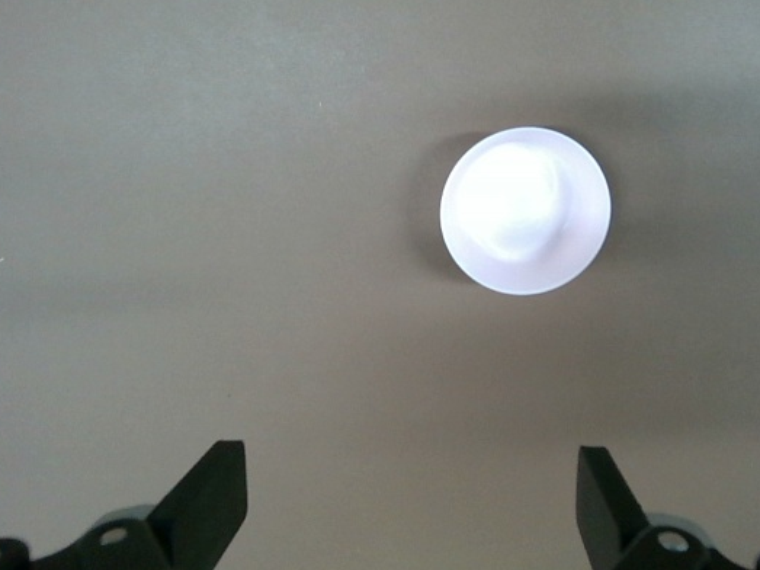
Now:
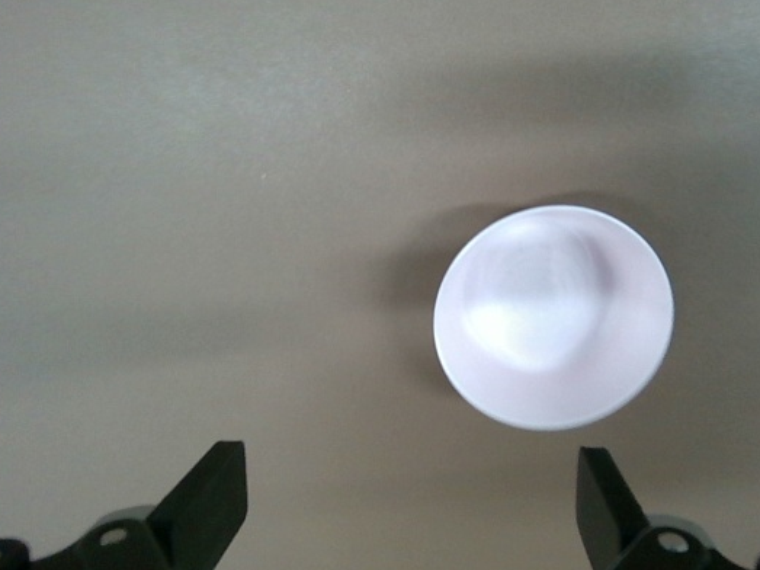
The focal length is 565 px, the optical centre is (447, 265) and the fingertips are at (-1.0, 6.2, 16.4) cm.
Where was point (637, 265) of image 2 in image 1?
[587, 179]
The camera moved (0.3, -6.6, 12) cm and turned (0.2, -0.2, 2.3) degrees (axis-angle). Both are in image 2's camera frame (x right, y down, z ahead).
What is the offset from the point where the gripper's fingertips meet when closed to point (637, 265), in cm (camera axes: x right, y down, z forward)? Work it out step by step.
Match in image 1: (587, 179)
Lens distortion: small
With the camera's turn undone = (587, 179) rotated by (-0.2, 0.2, -2.3) degrees = (585, 175)
Parallax in y = 175 − 265 = -90 px
Pixels from centre = 175 − 265 = -90 px
Depth = (focal length × move down − pixels from centre × move ahead) ÷ parallax = (565 × (-6.6) − (-90) × 12) ÷ (-90) = (-3729 − (-1080)) ÷ (-90) = -2649 ÷ (-90) = 29.4 cm
Right of the camera = (x − centre x) × depth ÷ focal length = (637 − 447) × 29.4 ÷ 565 = 9.9 cm
Down from the camera = (y − centre y) × depth ÷ focal length = (265 − 265) × 29.4 ÷ 565 = 0.0 cm
Offset = (right, down, depth) − fingertips = (9.9, 0.0, 29.4) − (-1.0, 6.2, 16.4) = (10.9, -6.2, 13.0) cm
Would closing now pinch that exact spot? no
